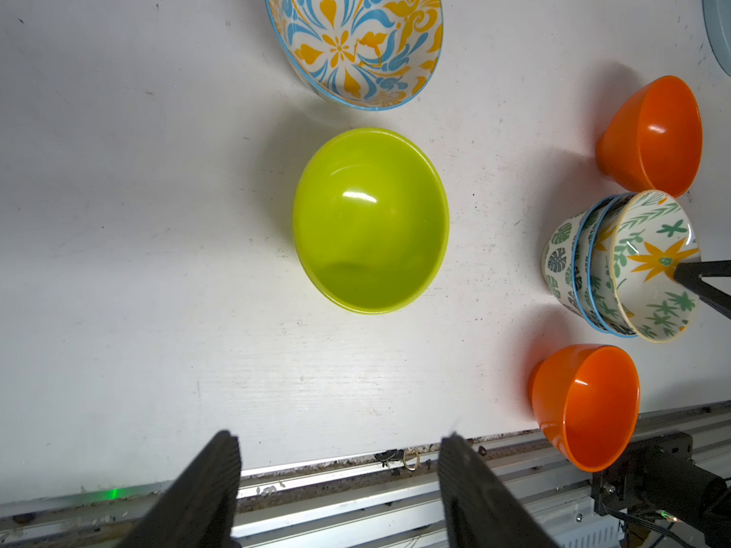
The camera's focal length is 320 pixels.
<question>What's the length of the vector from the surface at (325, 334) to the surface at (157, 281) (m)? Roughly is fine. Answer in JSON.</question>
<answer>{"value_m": 0.13}</answer>
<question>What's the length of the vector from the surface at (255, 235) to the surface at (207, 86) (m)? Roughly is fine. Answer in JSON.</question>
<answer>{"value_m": 0.10}</answer>
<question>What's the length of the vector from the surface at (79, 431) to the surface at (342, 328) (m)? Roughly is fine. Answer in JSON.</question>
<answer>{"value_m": 0.19}</answer>
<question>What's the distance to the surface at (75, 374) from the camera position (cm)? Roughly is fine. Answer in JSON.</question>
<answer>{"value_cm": 19}</answer>
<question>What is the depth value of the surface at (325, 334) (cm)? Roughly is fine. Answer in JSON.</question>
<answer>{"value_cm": 25}</answer>
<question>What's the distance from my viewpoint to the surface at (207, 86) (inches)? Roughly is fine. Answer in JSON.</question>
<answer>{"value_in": 8}</answer>
